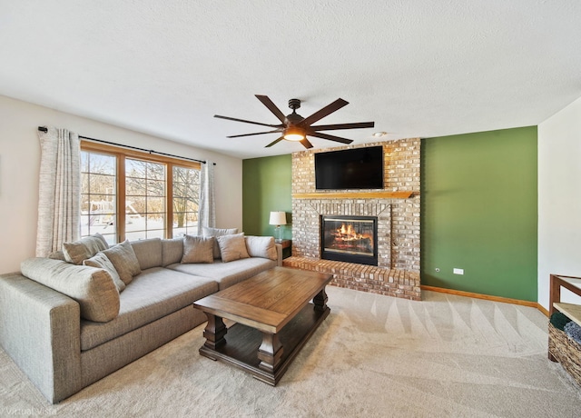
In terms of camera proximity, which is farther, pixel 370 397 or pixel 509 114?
pixel 509 114

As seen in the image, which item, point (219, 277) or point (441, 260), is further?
point (441, 260)

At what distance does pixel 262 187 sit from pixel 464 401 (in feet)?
14.6

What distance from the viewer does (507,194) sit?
3.28m

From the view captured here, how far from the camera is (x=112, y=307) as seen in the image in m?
1.84

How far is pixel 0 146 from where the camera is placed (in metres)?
2.35

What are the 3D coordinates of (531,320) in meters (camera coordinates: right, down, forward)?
(2.79, 1.29, 2.74)

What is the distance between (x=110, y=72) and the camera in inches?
74.8

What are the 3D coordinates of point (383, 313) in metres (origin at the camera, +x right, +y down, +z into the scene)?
(1.14, 1.29, 2.91)

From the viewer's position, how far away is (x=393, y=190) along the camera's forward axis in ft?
12.8

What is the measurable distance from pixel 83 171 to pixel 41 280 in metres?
1.64

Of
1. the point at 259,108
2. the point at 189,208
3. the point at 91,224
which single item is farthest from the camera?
the point at 189,208

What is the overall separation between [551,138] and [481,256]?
1.68 meters

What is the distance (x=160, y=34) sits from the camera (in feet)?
4.83

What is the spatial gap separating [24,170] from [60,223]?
0.64 metres

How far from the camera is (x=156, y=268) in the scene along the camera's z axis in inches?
126

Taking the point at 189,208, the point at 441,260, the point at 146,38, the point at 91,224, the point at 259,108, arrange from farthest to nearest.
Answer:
the point at 189,208
the point at 441,260
the point at 91,224
the point at 259,108
the point at 146,38

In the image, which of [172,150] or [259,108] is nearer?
[259,108]

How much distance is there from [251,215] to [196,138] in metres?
2.20

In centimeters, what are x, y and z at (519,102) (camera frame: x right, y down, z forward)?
(232, -108, 240)

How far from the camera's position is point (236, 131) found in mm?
3381

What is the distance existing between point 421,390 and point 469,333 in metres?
1.17

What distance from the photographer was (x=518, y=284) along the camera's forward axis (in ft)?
10.6
